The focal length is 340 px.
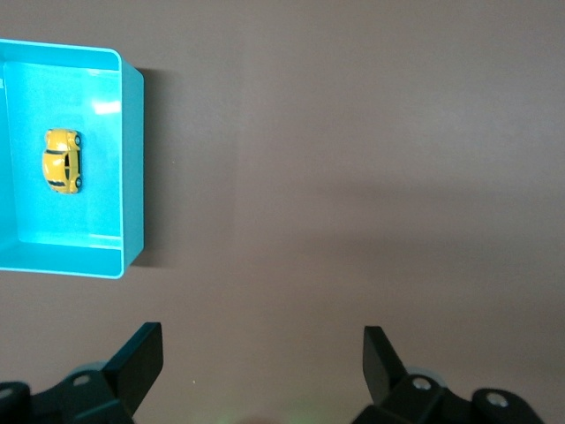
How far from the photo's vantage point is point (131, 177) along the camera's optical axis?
1.709 ft

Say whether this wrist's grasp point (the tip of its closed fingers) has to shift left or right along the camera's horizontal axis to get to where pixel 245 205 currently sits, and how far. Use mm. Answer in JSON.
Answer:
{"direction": "left", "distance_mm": 57}

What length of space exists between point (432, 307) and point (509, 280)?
0.489ft

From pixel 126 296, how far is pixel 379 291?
1.512 feet

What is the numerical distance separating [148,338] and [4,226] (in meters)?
0.602

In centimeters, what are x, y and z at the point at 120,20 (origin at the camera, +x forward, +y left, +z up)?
(52.3, 25.4, 30.1)

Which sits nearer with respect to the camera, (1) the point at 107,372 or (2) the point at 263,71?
(1) the point at 107,372

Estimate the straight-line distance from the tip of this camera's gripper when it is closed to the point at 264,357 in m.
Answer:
0.528

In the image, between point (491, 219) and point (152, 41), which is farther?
point (491, 219)

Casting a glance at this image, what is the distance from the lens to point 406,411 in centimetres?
9.1

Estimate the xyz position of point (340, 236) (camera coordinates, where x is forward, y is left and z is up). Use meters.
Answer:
(0.600, -0.096, -0.036)

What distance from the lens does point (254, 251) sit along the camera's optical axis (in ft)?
1.984

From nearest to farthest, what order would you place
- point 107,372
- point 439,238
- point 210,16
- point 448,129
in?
point 107,372
point 210,16
point 448,129
point 439,238

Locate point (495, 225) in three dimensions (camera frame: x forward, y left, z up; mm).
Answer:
(600, -372, -17)

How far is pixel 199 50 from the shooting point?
53.4 cm

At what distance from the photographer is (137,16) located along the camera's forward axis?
522 mm

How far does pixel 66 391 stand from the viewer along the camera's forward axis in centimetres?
10.1

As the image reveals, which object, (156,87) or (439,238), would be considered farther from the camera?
(439,238)

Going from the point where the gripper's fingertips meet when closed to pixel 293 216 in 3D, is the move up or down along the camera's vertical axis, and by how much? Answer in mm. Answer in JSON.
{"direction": "up", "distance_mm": 60}

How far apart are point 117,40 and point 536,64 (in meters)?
0.664

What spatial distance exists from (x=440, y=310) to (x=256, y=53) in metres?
0.554

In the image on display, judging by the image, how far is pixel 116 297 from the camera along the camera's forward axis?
24.46 inches

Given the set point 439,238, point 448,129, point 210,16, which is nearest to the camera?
point 210,16

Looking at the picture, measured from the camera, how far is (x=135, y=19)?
0.523 m

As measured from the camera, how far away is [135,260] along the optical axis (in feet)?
1.993

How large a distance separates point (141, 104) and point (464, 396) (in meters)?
0.803

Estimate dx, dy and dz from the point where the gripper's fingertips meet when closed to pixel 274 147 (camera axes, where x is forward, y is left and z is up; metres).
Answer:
(0.403, 0.008, 0.176)
